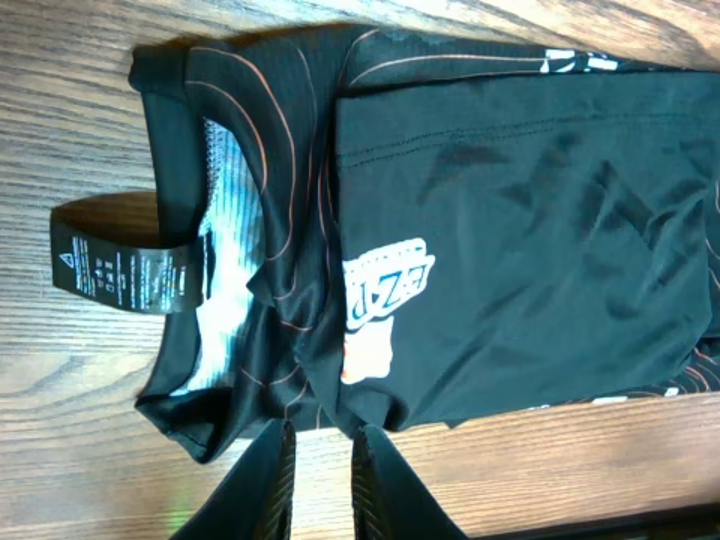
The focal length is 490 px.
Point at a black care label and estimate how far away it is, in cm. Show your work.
Pixel: (143, 279)
Endpoints: (53, 258), (206, 280)
Size in pixels = sqrt((206 - 53)**2 + (280 - 258)**2) = 155 px
Actual size ~ 5.0 cm
Distance from the camera = focal length * actual size / size in pixels = 490 * 5.0 / 155 = 15.8 cm
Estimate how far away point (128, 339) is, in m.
0.190
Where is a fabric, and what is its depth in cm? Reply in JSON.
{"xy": [497, 276], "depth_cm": 20.3}
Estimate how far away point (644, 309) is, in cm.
24.5
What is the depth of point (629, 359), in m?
0.266
